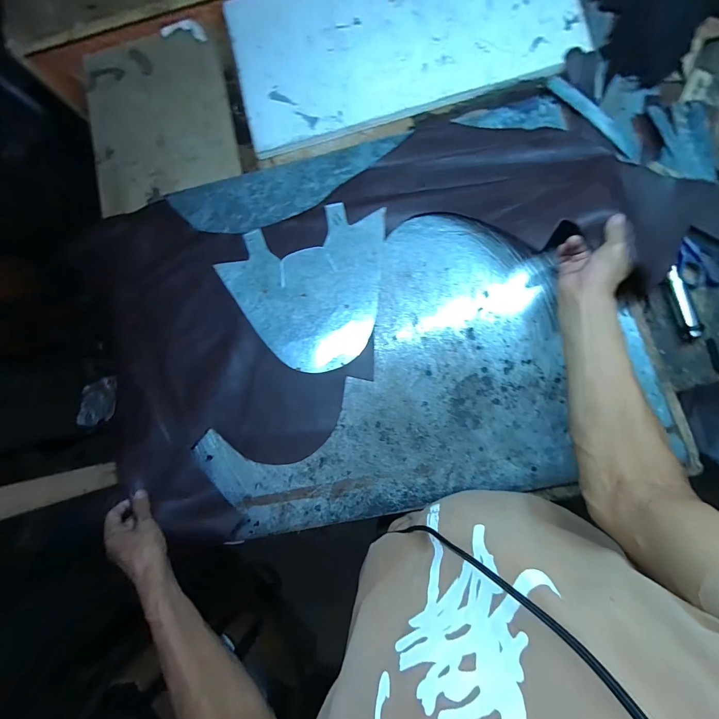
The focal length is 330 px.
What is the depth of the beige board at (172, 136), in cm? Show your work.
Edge pixels: (141, 38), (172, 192)
Physical span ≈ 30.4 cm
Span in pixels = √((172 - 141)² + (192 - 38)²) = 157 px
Distance from the camera = focal length · physical span / span in pixels = 330 · 30.4 / 157 = 63.9 cm
